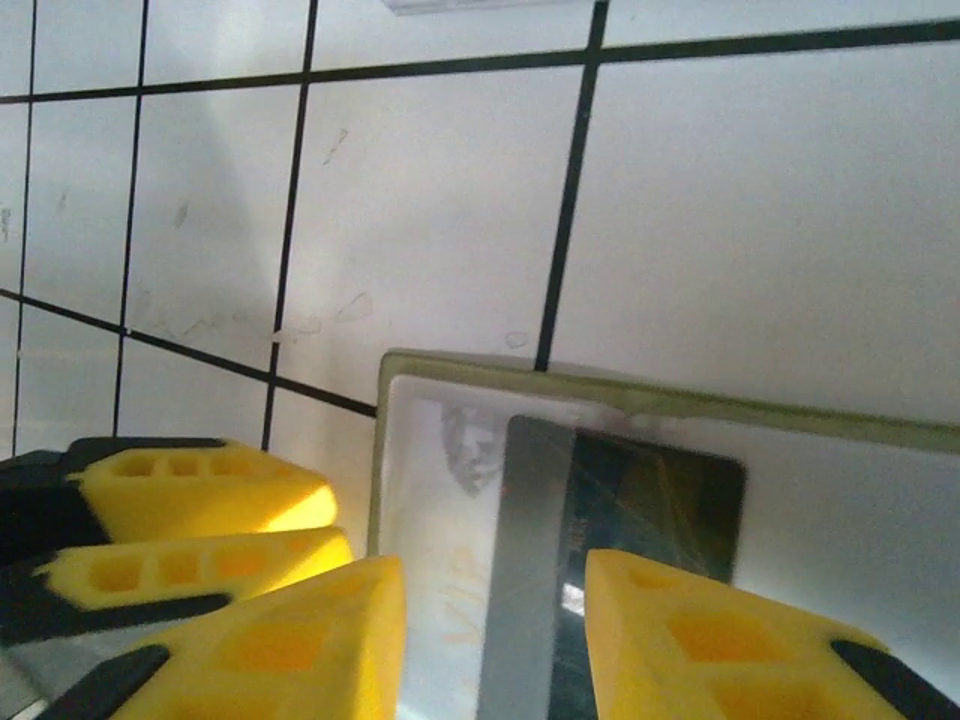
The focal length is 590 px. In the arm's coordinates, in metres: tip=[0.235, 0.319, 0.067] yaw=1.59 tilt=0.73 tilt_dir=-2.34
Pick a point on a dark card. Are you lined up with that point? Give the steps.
Dark card: pixel (645, 510)
Where the gripper would land if lowered straight down: (603, 522)
Error right in the picture ≈ 0.009 m
Error up in the picture ≈ 0.003 m
Picture right, in the arm's axes = (cos(yaw), sin(yaw)) = (cos(1.59), sin(1.59)) = (-0.019, 1.000)
Picture up, in the arm's axes = (-sin(yaw), cos(yaw)) = (-1.000, -0.019)
Move = error right · picture right + error up · picture up = 0.009 · (-0.019, 1.000) + 0.003 · (-1.000, -0.019) = (-0.003, 0.009) m
New position = tip + move = (0.235, 0.319) + (-0.003, 0.009) = (0.232, 0.328) m
Length of the move = √((-0.003)² + 0.009²) = 0.009 m
Lined up (within 0.02 m)? 0.009 < 0.02, so yes
